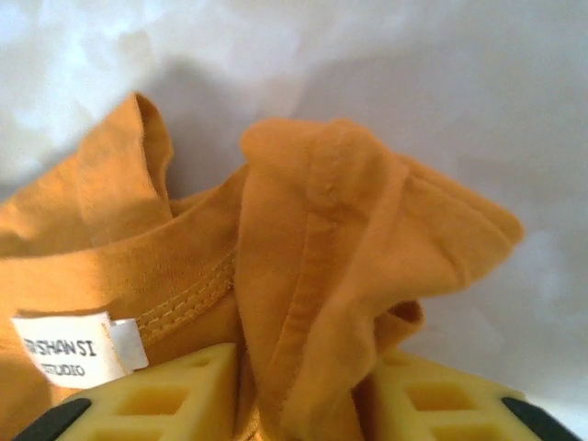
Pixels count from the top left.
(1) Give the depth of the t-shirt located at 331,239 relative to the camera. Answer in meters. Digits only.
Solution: 0.074
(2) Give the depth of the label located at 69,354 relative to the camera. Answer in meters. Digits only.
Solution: 0.083
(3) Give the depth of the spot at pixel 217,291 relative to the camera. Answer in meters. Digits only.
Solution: 0.086
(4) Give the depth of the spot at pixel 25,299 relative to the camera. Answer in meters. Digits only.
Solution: 0.085
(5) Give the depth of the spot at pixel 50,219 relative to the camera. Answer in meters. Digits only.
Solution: 0.098
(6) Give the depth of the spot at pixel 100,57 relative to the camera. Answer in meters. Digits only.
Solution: 0.109
